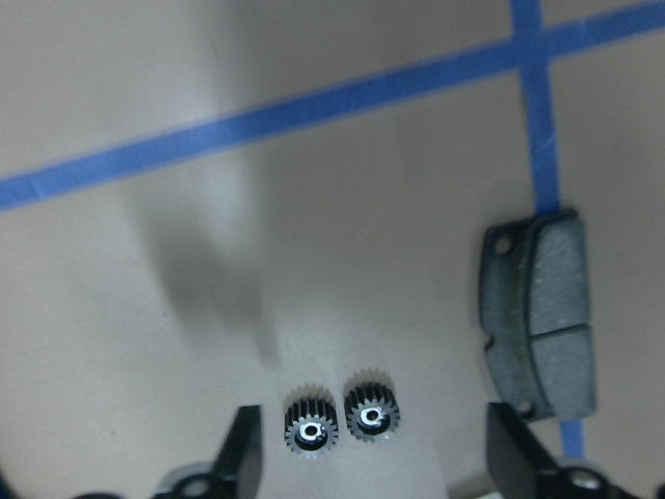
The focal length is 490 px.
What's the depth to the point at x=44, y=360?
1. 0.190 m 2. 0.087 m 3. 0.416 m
1
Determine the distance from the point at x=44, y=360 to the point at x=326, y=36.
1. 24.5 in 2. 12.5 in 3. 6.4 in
3
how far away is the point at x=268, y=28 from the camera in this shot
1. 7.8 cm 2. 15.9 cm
2
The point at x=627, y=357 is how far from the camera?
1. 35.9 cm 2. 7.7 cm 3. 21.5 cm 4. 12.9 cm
3
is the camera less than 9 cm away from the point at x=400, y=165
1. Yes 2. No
2
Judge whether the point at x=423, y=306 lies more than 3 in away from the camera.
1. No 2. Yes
2
